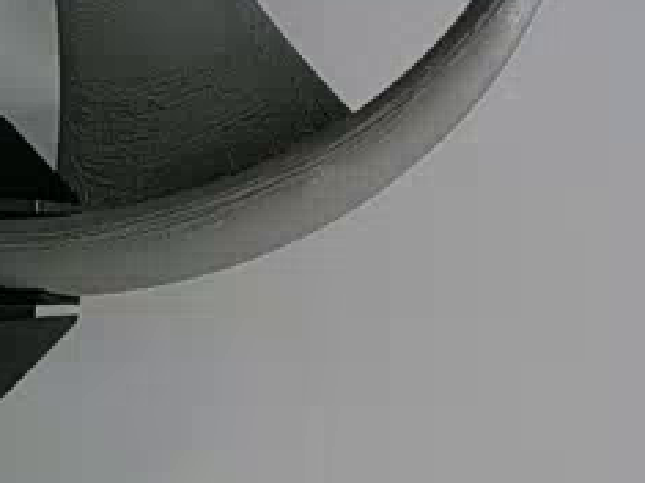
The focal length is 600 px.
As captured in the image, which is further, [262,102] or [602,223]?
[602,223]

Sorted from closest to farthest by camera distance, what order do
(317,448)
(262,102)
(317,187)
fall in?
(317,187), (262,102), (317,448)

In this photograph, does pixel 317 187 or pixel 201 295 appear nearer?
pixel 317 187

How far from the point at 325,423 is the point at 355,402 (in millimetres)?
20

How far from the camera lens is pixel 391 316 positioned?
0.34 metres

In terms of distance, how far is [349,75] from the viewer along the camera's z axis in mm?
371

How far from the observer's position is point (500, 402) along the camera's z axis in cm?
32.7

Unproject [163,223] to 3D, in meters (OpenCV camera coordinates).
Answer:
(-0.031, -0.003, 0.116)

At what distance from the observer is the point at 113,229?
115 millimetres

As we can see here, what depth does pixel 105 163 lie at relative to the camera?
0.15 meters

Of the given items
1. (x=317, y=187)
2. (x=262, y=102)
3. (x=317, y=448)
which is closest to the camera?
(x=317, y=187)

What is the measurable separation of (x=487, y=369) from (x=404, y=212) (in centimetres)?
10.1

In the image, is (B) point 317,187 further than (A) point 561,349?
No

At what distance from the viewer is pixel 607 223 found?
0.35 metres

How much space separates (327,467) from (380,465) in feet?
0.09

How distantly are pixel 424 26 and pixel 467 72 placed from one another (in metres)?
0.27

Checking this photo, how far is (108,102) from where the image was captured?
0.15 m

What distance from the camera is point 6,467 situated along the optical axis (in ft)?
1.00

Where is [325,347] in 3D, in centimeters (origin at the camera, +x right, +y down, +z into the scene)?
(0.1, 5.9, 33.0)

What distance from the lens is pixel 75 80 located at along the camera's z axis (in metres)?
0.15

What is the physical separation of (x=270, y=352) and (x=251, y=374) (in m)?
0.02

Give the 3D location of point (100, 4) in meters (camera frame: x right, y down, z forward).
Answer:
(-0.058, -0.062, 0.155)

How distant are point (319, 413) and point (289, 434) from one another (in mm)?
20
